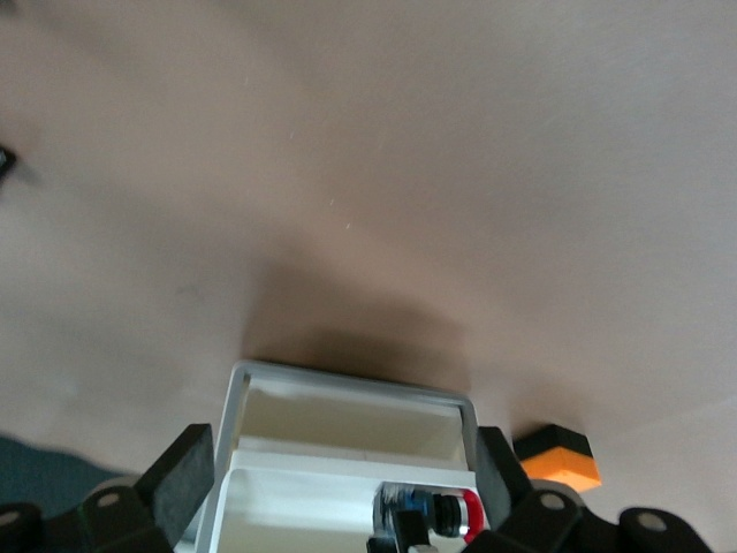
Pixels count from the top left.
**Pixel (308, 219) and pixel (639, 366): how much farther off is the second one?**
13.8 cm

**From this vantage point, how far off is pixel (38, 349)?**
49.2 cm

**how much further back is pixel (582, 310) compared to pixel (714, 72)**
15.9 cm

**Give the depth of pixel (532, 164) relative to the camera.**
30.8 cm

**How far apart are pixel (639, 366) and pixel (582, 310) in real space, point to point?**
13.4 cm

